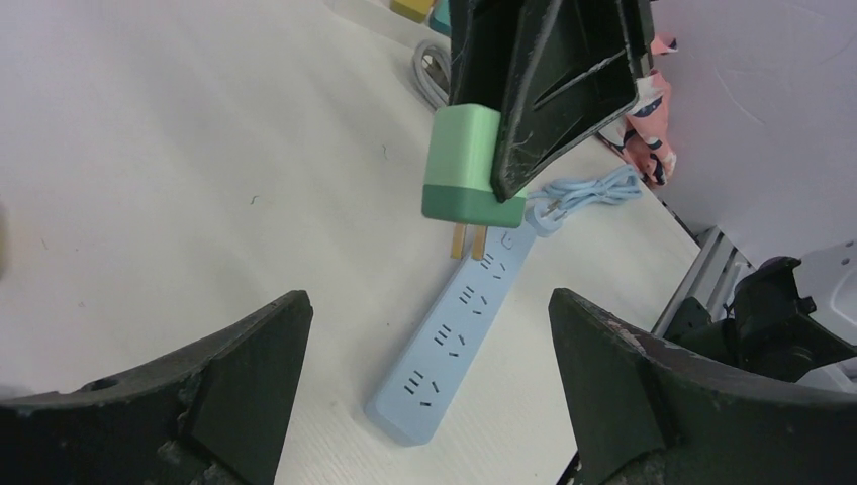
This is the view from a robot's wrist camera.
> At a constant speed, which of the power strip or the green USB plug would the camera reach sooner if heading straight for it?
the green USB plug
> With view-space z negative in front of the camera, would the power strip or the green USB plug have a z of greater magnitude? Answer the power strip or the green USB plug.
the power strip
> If each object's y is its pixel distance from the top edge of the image, which is farther from zero, the power strip or the green USB plug?
the power strip
> If the picture were flipped upside down, would the power strip be below the green USB plug?
no
